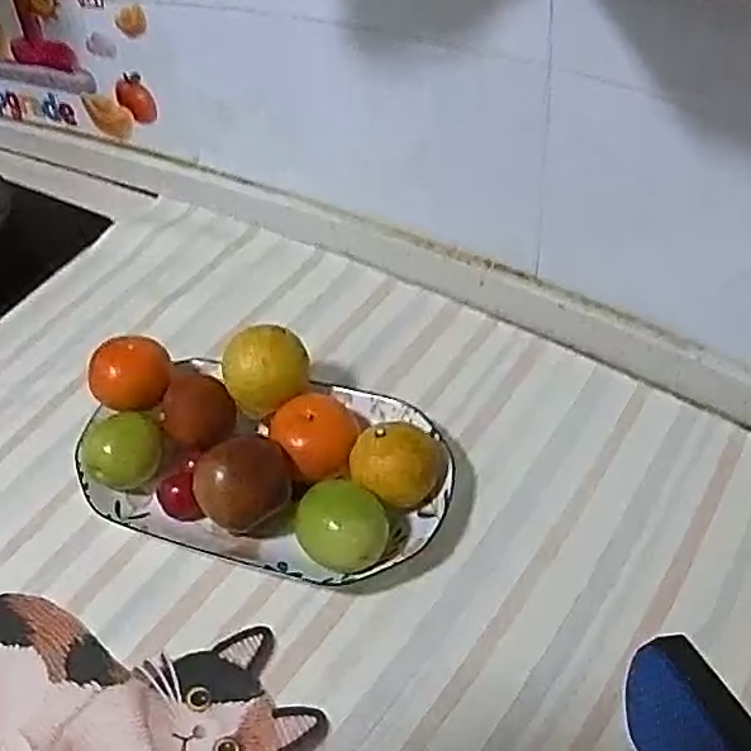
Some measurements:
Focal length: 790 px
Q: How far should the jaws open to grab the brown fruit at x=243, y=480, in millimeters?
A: 65 mm
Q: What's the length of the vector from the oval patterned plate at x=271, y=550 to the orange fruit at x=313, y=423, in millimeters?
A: 88 mm
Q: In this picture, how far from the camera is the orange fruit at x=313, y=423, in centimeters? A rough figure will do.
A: 52 cm
